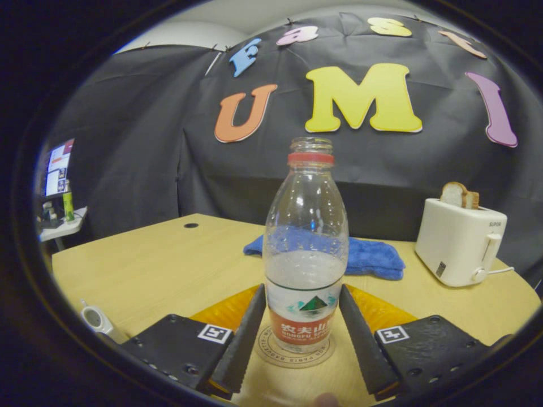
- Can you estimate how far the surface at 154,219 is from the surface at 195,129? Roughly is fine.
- 588 mm.
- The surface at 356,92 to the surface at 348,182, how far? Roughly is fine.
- 326 mm.
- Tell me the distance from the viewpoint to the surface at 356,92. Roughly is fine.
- 405 mm.
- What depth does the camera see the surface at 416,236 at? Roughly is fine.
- 378 mm.
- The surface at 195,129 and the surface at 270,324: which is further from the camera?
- The surface at 195,129.
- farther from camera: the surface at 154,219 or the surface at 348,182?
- The surface at 154,219.
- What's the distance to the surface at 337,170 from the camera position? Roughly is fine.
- 463 mm.
